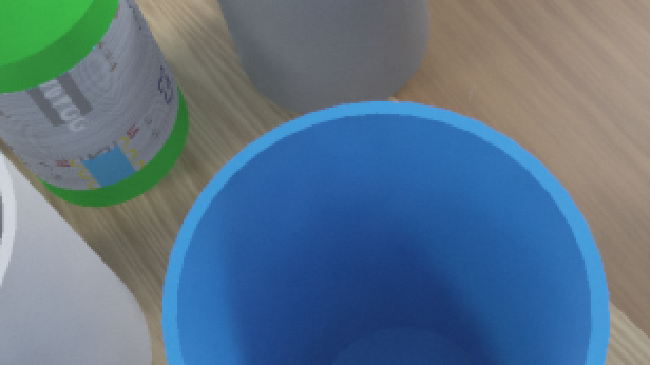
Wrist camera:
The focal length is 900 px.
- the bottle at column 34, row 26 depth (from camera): 23 cm.
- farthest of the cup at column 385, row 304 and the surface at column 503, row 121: The surface at column 503, row 121.
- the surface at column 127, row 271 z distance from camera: 31 cm.
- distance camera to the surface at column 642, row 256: 29 cm.
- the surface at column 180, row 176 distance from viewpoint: 32 cm.
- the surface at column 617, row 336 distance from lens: 28 cm.
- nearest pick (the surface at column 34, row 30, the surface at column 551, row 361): The surface at column 551, row 361.
